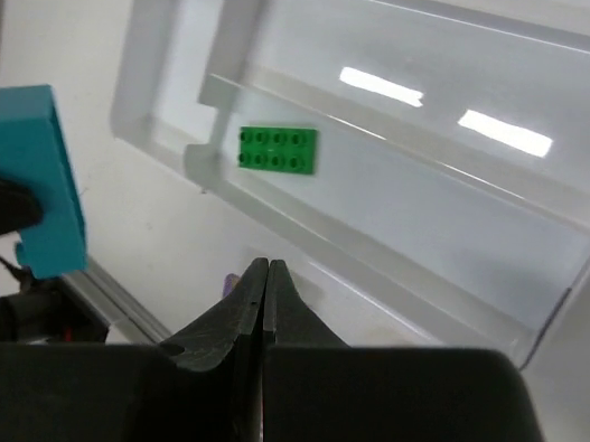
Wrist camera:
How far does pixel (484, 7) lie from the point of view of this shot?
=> 9.3 in
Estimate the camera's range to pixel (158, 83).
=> 15.8 in
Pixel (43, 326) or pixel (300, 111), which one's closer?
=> pixel (300, 111)
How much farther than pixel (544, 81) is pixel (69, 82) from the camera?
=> 10.7 in
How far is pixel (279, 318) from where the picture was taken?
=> 3.6 in
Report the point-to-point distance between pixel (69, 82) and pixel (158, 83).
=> 6.6 in
